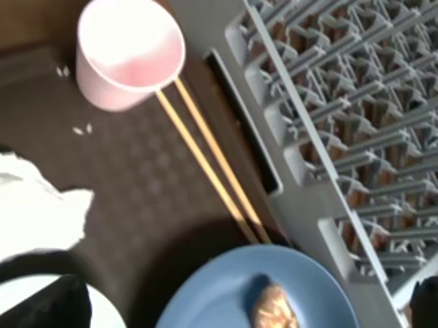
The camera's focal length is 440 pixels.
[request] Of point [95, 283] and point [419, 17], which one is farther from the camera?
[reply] point [419, 17]
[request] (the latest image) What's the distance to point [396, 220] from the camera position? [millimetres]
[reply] approx. 486 millimetres
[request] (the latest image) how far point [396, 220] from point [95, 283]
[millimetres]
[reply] approx. 325 millimetres
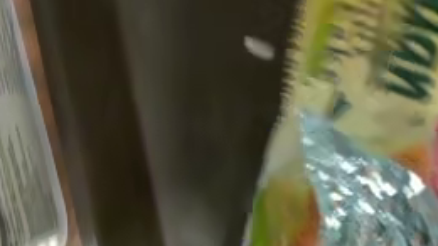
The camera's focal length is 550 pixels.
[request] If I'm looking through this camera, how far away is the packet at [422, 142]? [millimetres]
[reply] approx. 94 millimetres
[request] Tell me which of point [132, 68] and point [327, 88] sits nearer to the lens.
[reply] point [327, 88]
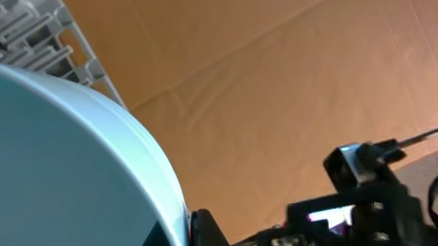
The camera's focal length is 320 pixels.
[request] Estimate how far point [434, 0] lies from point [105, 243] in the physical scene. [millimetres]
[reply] approx. 742 millimetres
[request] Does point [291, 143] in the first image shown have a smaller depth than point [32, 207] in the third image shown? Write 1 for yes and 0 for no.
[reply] 0
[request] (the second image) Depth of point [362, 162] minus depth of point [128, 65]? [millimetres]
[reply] approx. -40 millimetres
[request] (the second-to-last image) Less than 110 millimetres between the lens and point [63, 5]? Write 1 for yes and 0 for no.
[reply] 0
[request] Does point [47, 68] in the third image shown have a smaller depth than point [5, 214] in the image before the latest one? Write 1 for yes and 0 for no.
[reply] 0
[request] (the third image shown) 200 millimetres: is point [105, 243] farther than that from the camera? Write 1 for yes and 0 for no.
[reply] 0
